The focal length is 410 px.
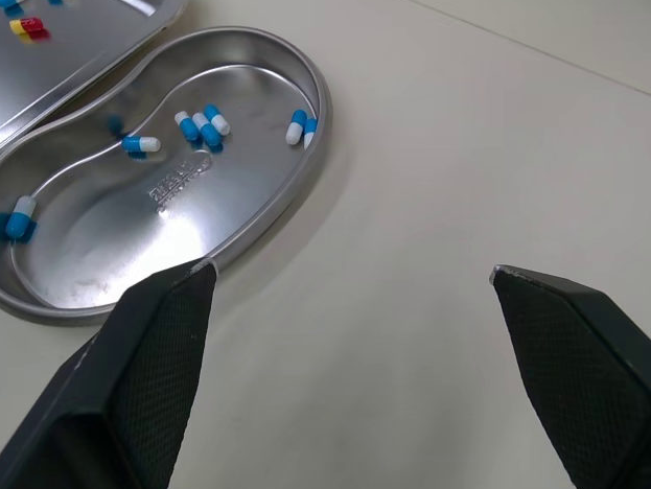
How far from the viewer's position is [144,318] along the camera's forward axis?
0.216ft

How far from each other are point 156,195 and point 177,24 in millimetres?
125

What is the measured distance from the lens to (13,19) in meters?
0.27

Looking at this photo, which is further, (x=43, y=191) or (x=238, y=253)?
(x=43, y=191)

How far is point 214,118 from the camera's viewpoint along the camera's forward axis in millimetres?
213

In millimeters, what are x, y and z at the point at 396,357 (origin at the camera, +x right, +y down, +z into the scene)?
(27, 44, 157)

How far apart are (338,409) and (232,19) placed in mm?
241

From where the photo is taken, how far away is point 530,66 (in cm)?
23.2

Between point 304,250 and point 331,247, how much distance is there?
12 millimetres

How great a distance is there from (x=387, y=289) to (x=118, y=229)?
0.427ft

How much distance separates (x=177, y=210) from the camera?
199 mm

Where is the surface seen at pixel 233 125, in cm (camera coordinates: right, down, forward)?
(-5.0, -6.4, 21.9)

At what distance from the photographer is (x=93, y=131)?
8.05 inches

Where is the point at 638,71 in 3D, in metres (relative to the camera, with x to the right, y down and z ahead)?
(0.176, -0.097, 0.226)

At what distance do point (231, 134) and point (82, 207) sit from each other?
3.26 inches

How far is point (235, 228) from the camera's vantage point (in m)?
0.19

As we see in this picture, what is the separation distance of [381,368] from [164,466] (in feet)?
0.33

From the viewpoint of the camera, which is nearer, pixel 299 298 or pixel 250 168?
pixel 299 298

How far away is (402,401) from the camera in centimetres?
14.6

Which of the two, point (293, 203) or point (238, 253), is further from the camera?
point (293, 203)

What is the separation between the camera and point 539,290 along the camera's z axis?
0.08 meters
